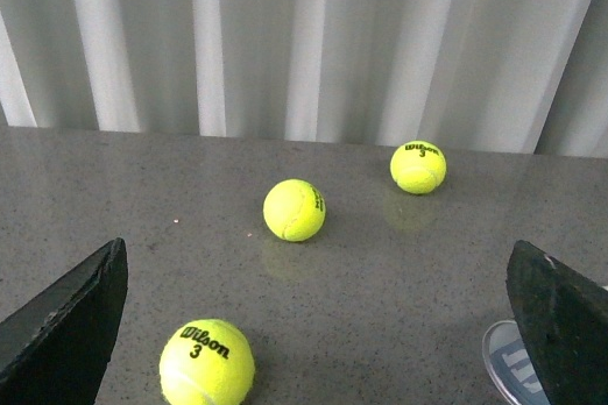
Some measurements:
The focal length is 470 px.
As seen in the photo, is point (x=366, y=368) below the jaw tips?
Yes.
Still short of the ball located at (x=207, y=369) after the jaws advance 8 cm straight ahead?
Yes.
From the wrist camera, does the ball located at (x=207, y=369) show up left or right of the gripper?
left
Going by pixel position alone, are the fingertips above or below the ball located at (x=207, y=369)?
Above.
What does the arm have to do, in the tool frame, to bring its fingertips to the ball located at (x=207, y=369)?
Left 5.1 cm, down 20.5 cm and forward 12.0 cm.
